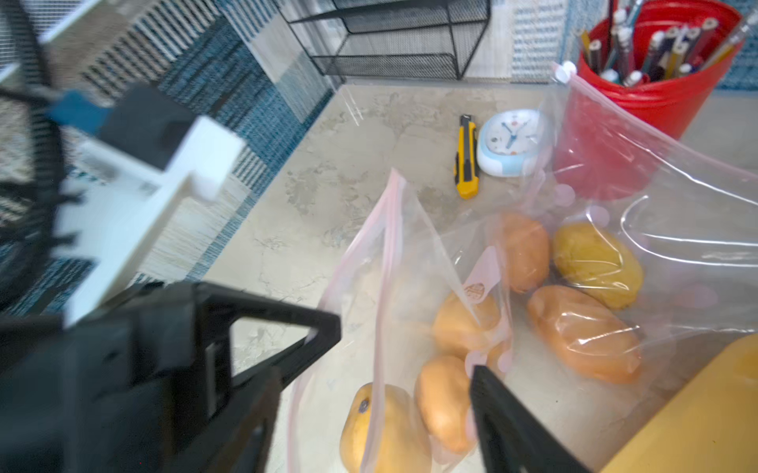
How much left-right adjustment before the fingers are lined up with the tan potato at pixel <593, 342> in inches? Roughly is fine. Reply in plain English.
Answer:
For the fingers to line up with the tan potato at pixel <593, 342>, the hand should shift 7in to the right.
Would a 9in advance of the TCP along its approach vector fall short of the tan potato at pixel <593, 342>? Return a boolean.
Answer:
False
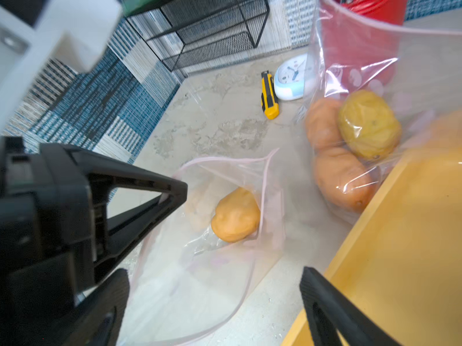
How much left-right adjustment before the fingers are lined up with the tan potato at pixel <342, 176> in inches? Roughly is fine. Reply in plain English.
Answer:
For the fingers to line up with the tan potato at pixel <342, 176>, the hand should shift 6in to the right.
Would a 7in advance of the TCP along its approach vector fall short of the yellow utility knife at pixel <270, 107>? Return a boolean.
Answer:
True
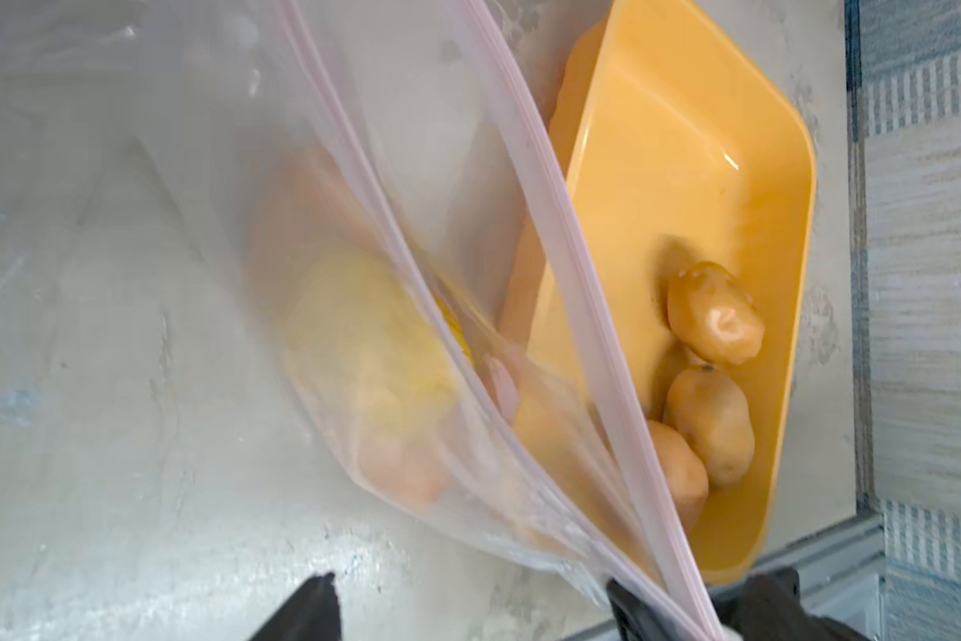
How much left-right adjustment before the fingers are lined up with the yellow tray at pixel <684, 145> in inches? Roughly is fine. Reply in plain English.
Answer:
For the fingers to line up with the yellow tray at pixel <684, 145>, the hand should shift 5in to the right.
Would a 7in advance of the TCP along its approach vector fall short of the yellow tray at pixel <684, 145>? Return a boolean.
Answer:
True
